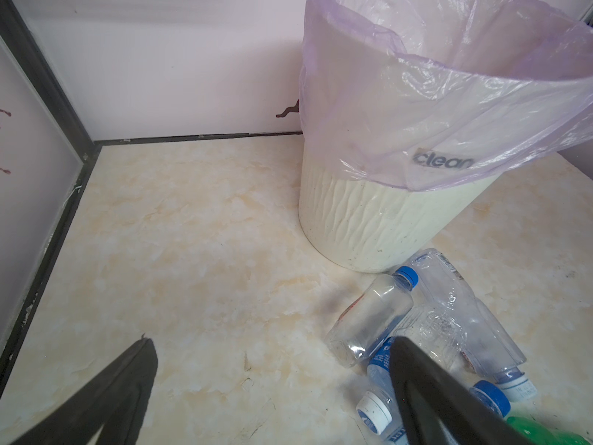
Query: To reach where the bag at column 444, row 91 sits, must the blue-capped bottle at column 368, row 320 move closer to the camera or farther from the camera?
[a] farther [b] closer
Result: b
Query: If the robot picked up the green bottle at column 531, row 428 and carried it to the bag at column 444, row 91, would that object end up farther from the camera or closer to it than where it started?
[a] farther [b] closer
Result: b
Query: Which side of the green bottle at column 531, row 428 are the gripper jaws on in the image, right or left?
[a] right [b] left
Result: b
Query: When the blue-capped bottle at column 368, row 320 is moved to the green bottle at column 531, row 428, does it go right or left in the photo?
[a] left [b] right
Result: b
Query: Quick check: is the bag at column 444, row 91 to the right of the end effector?
[a] Yes [b] No
Result: a
